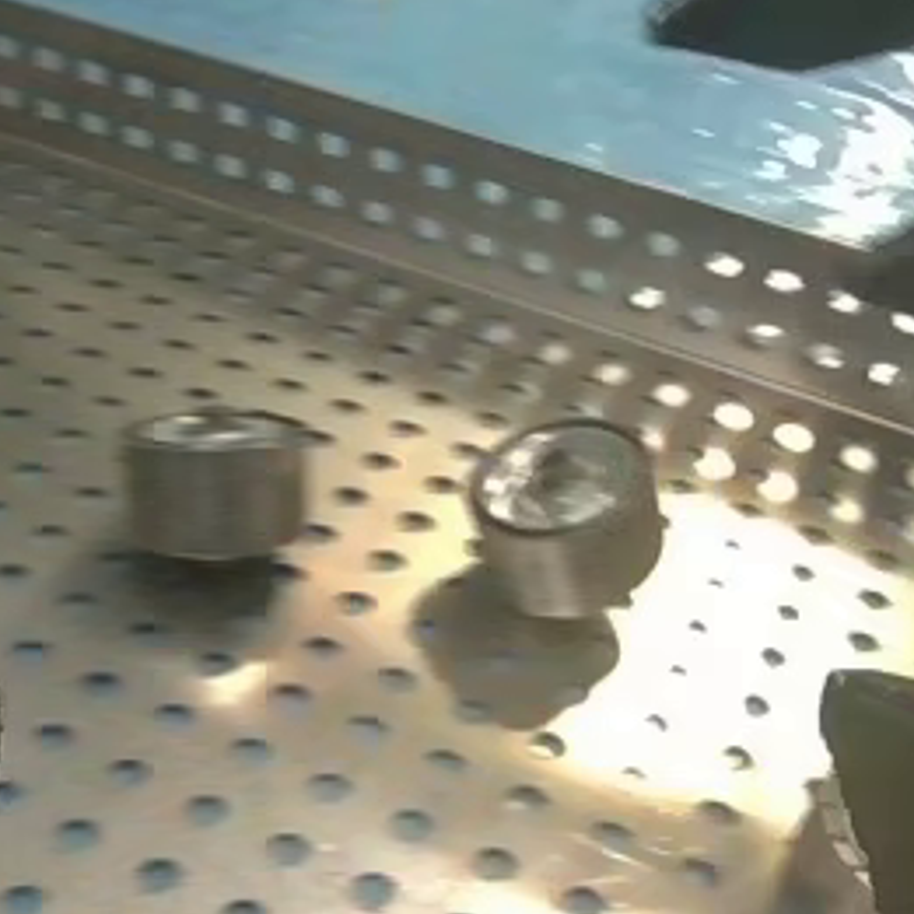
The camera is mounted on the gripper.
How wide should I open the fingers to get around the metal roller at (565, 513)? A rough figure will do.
Just about 3 centimetres.
